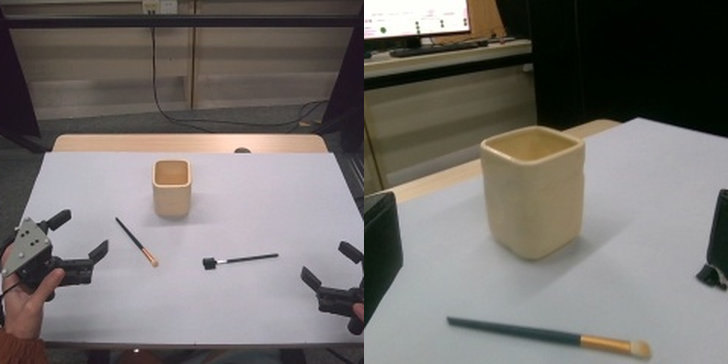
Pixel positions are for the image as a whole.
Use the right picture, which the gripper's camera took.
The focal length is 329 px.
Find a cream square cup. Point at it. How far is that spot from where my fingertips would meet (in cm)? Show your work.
Where the fingertips would meet: at (552, 201), depth ≈ 11.2 cm
Cream square cup: at (534, 189), depth ≈ 28.1 cm
Forward = object depth - fingertip depth = 28.1 - 11.2 = 16.9 cm
Right of the fingertips ≈ 0.1 cm
Down from the fingertips ≈ 0.0 cm
Distance = √(forward² + right² + down²) = √(16.9² + 0.1² + 0.0²) = 16.9 cm
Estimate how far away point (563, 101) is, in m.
1.571
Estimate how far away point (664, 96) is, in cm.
122.3
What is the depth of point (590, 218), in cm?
38.4
